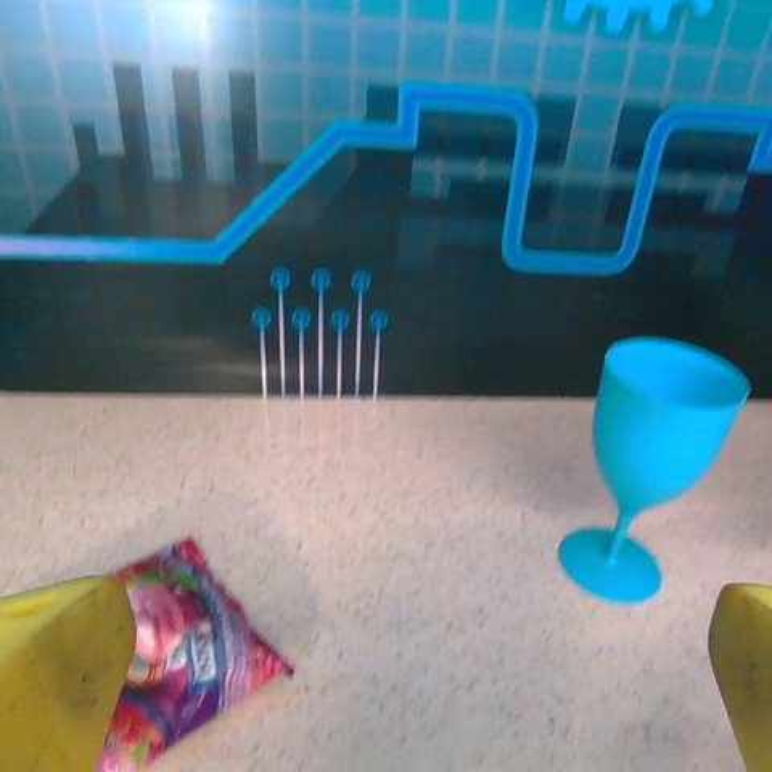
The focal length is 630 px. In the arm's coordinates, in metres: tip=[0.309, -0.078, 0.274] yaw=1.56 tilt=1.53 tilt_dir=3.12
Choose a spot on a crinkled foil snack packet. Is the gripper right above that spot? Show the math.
Crinkled foil snack packet: pixel (179, 668)
Going straight down, the gripper lands: below the picture
Gap right in the picture ≈ -0.109 m
Gap up in the picture ≈ 0.154 m
Picture right, in the arm's axes = (cos(yaw), sin(yaw)) = (cos(1.56), sin(1.56)) = (0.011, 1.000)
Picture up, in the arm's axes = (-sin(yaw), cos(yaw)) = (-1.000, 0.011)
Move = gap right × picture right + gap up × picture up = -0.109 × (0.011, 1.000) + 0.154 × (-1.000, 0.011) = (-0.155, -0.107) m
Target = tip + move = (0.309, -0.078) + (-0.155, -0.107) = (0.154, -0.185) m
Distance to move = √((-0.155)² + (-0.107)²) = 0.188 m
Lined up (within 0.02 m)? 0.188 ≥ 0.02, so no
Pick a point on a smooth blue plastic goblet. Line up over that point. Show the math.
Smooth blue plastic goblet: pixel (653, 459)
Going straight down, the gripper lands: below the picture
Gap right in the picture ≈ 0.150 m
Gap up in the picture ≈ 0.239 m
Picture right, in the arm's axes = (cos(yaw), sin(yaw)) = (cos(1.56), sin(1.56)) = (0.011, 1.000)
Picture up, in the arm's axes = (-sin(yaw), cos(yaw)) = (-1.000, 0.011)
Move = gap right × picture right + gap up × picture up = 0.150 × (0.011, 1.000) + 0.239 × (-1.000, 0.011) = (-0.237, 0.153) m
Target = tip + move = (0.309, -0.078) + (-0.237, 0.153) = (0.072, 0.075) m
Distance to move = √((-0.237)² + 0.153²) = 0.282 m
Lined up before moving (within 0.02 m)? 0.282 ≥ 0.02, so no
